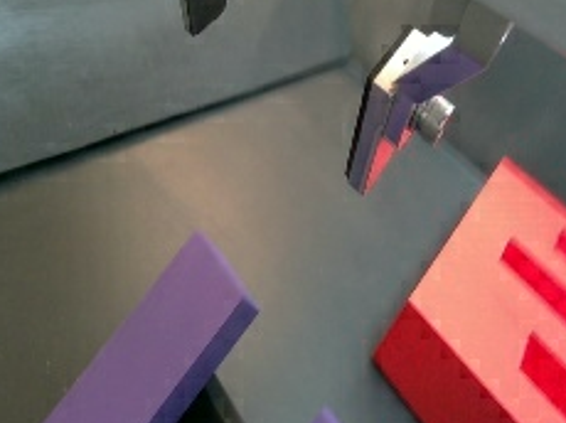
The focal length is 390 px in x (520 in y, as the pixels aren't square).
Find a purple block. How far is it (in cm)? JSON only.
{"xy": [116, 416], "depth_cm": 14.2}
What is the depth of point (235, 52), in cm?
40.1
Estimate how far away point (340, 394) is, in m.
0.240
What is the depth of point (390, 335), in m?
0.245
